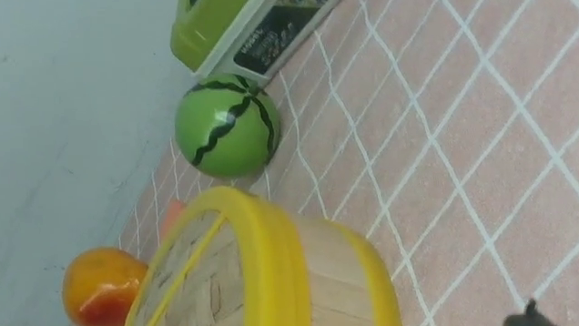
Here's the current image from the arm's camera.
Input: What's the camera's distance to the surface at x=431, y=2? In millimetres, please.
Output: 480
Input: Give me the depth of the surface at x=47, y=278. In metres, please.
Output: 1.043
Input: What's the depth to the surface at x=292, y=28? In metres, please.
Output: 0.625
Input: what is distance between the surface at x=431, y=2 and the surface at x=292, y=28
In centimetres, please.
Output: 16.6
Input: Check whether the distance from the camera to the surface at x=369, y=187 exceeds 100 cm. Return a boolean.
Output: False
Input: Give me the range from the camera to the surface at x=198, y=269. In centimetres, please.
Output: 44.5
